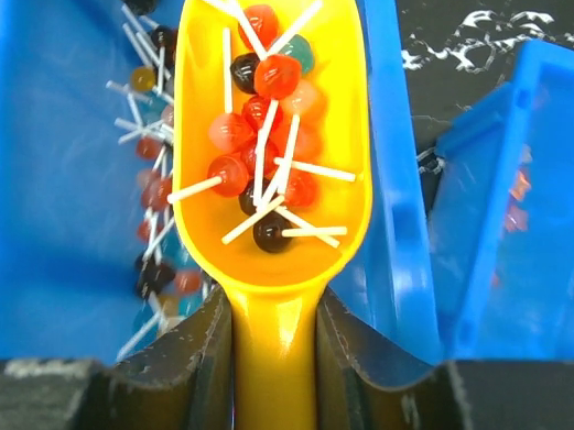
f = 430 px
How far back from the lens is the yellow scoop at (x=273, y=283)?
about 115 millimetres
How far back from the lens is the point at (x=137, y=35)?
about 251 millimetres
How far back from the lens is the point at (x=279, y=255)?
about 134 millimetres
